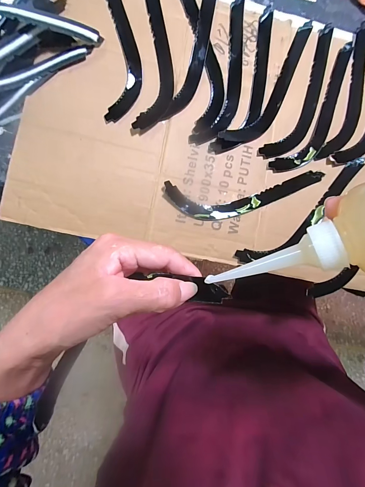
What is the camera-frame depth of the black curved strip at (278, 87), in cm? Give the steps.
Edge pixels: (312, 25), (226, 141)
Real size across the view ≈ 19.1 cm
Size in pixels = √((312 - 226)² + (141 - 25)²) = 144 px
Focal length ≈ 260 px
Depth = focal length × real size / size in pixels = 260 × 19.1 / 144 = 34.5 cm
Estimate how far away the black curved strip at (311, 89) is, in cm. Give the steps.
Edge pixels: (332, 27), (264, 159)
Real size across the view ≈ 20.0 cm
Size in pixels = √((332 - 264)² + (159 - 27)²) = 148 px
Depth = focal length × real size / size in pixels = 260 × 20.0 / 148 = 35.1 cm
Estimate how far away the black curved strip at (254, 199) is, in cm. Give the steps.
Edge pixels: (163, 190), (321, 179)
Real size across the view ≈ 20.3 cm
Size in pixels = √((321 - 163)² + (190 - 179)²) = 158 px
Depth = focal length × real size / size in pixels = 260 × 20.3 / 158 = 33.4 cm
